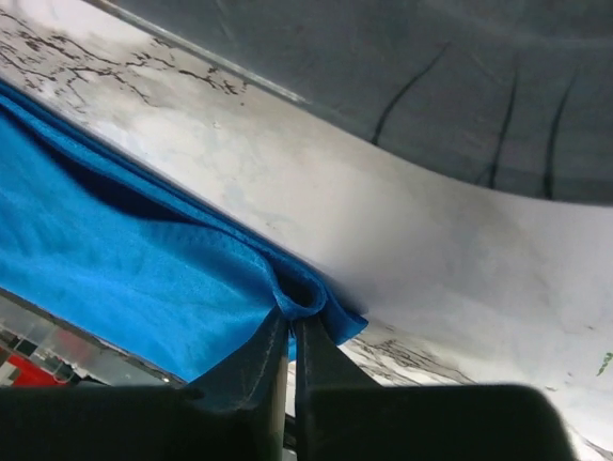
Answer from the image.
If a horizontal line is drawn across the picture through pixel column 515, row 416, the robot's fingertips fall above it.
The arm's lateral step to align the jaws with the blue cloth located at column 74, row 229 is 4 inches to the left.
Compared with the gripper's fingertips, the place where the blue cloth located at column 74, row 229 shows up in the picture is higher.
